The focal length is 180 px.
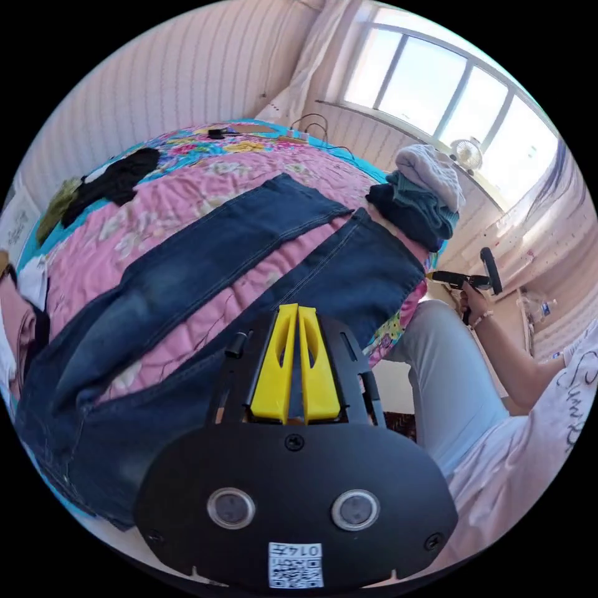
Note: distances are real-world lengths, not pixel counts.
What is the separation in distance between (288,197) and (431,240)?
0.536 meters

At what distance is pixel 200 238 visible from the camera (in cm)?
37.0

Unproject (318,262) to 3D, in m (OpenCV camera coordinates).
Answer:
(0.039, -0.096, 0.392)

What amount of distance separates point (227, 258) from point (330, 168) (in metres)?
0.774

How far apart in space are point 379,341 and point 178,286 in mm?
481

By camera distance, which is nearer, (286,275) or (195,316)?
(195,316)

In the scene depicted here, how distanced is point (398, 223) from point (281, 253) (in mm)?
484

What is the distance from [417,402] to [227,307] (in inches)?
19.19

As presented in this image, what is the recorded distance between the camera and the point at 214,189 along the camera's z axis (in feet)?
1.548

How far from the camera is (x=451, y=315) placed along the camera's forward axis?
0.400m

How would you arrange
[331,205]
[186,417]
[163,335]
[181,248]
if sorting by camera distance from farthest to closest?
[331,205] → [181,248] → [163,335] → [186,417]

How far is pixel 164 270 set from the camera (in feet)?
1.014

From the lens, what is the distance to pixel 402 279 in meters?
0.426

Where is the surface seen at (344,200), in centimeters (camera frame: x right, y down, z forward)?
(16.3, -39.7, 59.0)

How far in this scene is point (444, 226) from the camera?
1.481ft

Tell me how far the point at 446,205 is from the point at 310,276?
0.570 m

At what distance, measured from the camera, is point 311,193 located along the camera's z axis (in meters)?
0.542

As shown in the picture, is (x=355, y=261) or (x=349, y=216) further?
(x=349, y=216)

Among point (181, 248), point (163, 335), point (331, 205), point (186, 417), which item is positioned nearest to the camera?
point (186, 417)

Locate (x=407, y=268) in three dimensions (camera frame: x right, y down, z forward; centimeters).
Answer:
(30.7, -10.4, 44.8)

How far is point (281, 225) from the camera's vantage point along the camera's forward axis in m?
0.424

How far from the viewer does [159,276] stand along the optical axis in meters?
0.300

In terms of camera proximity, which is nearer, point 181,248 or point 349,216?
point 181,248
